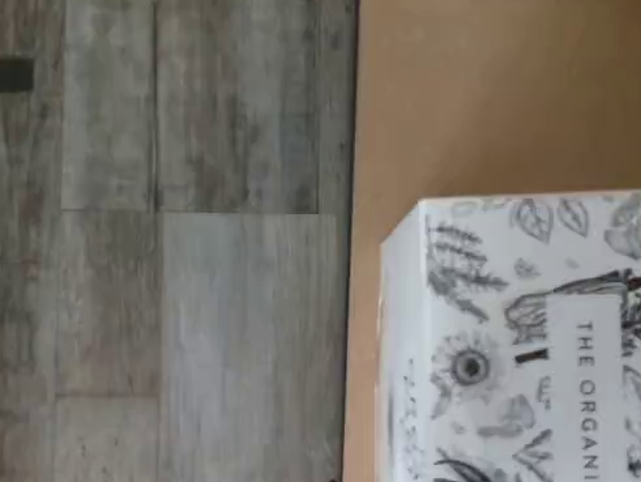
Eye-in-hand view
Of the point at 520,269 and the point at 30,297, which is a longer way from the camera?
The point at 30,297.
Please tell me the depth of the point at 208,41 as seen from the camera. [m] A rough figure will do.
0.43 metres.
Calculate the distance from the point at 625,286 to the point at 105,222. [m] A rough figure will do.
0.32 metres.
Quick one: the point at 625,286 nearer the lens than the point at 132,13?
Yes.
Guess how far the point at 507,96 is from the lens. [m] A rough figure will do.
0.35 metres.
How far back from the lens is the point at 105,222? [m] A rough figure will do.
0.42 metres.
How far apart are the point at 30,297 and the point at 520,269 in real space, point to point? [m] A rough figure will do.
0.32 metres.
